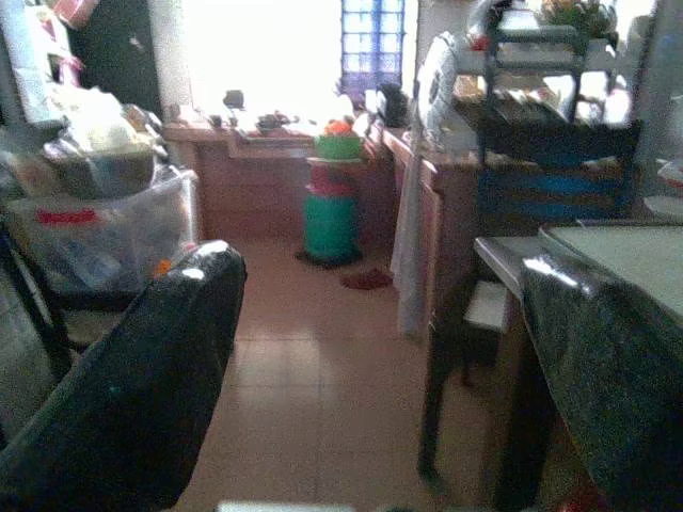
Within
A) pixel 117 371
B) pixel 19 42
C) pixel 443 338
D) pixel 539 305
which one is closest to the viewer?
pixel 117 371

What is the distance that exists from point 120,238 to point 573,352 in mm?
1112

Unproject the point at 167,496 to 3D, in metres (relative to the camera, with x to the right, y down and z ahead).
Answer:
(-0.027, 0.038, 0.067)

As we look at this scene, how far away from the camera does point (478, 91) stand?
1.255 m

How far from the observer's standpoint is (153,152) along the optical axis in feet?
3.526

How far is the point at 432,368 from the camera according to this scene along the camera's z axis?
940 mm

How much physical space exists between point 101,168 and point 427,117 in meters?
0.885

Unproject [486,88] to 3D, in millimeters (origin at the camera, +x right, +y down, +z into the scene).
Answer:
(394, -441, 1187)

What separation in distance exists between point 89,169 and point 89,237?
15.9 centimetres

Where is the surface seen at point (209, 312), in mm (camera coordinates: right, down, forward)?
(-23, 11, 77)

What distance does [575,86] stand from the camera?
119.3 cm

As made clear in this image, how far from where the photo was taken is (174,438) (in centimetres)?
6.7

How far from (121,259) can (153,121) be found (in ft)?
1.260

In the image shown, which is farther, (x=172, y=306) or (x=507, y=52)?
(x=507, y=52)

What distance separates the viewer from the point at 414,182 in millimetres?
1425

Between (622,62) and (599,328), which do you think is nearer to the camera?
(599,328)

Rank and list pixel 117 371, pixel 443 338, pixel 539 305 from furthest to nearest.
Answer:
pixel 443 338
pixel 539 305
pixel 117 371

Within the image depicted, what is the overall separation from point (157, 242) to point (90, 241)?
0.168 meters

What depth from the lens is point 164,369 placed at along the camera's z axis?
2.51 inches

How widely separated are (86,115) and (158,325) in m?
1.210

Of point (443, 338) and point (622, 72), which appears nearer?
point (443, 338)

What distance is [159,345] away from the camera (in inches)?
2.54

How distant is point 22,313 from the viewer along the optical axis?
115.9 centimetres
